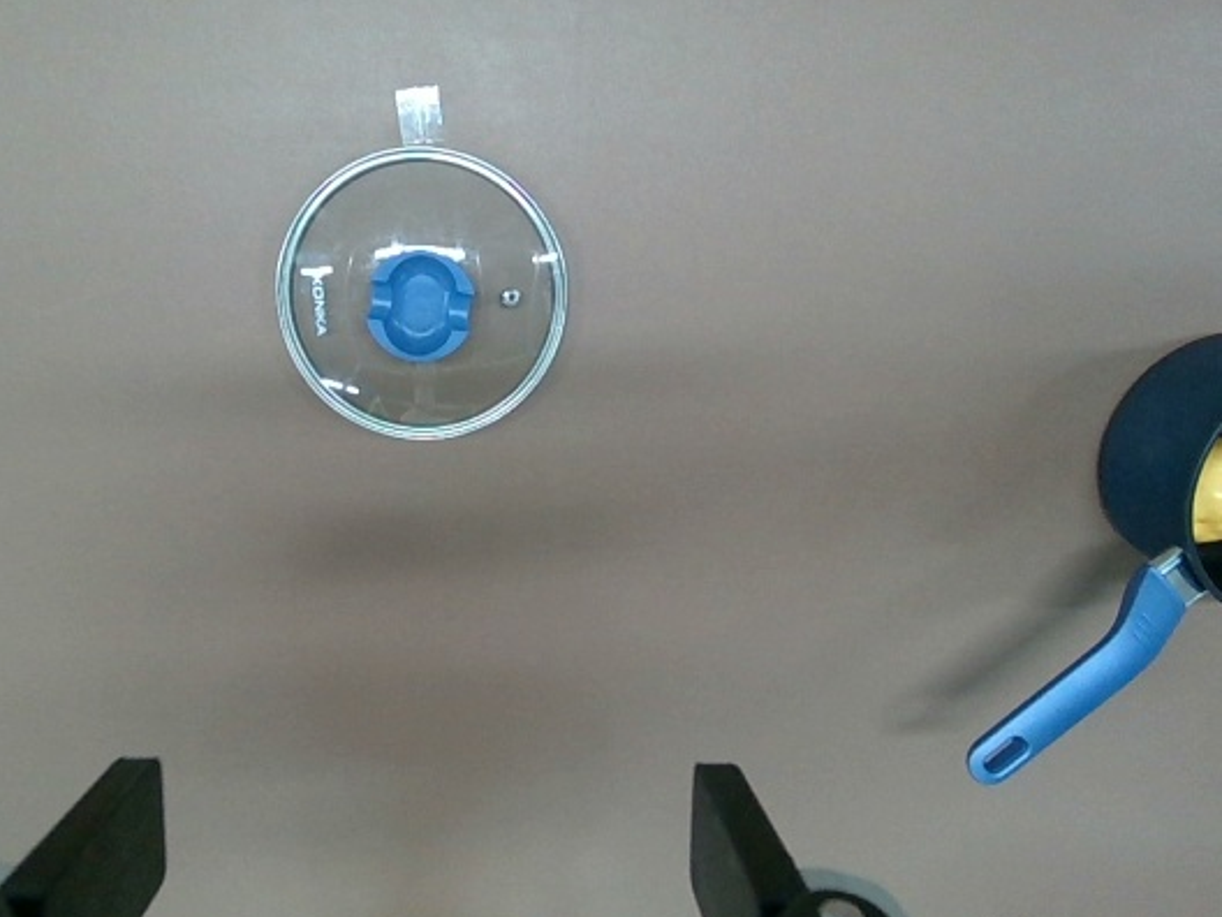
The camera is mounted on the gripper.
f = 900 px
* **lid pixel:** (424, 295)
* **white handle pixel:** No white handle in this image
